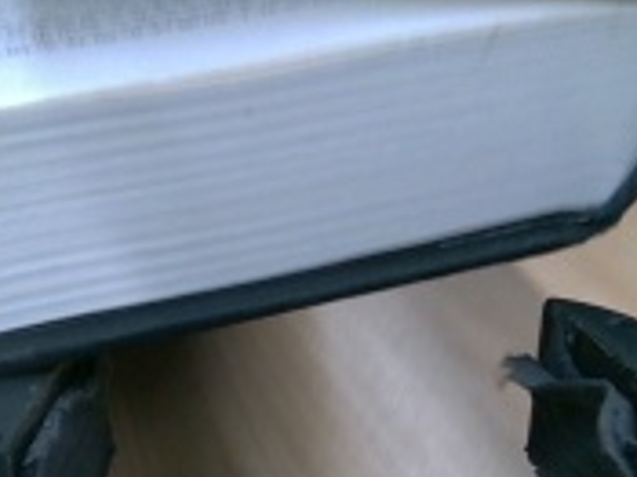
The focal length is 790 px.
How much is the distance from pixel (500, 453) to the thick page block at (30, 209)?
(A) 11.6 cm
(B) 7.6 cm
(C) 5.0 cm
A
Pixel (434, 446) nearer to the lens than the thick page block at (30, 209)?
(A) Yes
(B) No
B
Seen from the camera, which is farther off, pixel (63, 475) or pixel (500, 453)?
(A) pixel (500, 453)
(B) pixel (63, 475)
A
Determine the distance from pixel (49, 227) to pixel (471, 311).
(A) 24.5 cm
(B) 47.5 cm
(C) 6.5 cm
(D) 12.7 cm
D
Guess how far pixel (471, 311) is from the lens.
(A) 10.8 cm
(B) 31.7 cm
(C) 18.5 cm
C
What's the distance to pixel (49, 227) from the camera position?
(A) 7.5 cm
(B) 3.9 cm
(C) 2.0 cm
A
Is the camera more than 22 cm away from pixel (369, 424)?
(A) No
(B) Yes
A
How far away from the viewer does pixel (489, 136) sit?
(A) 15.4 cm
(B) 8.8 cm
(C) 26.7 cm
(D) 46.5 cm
B
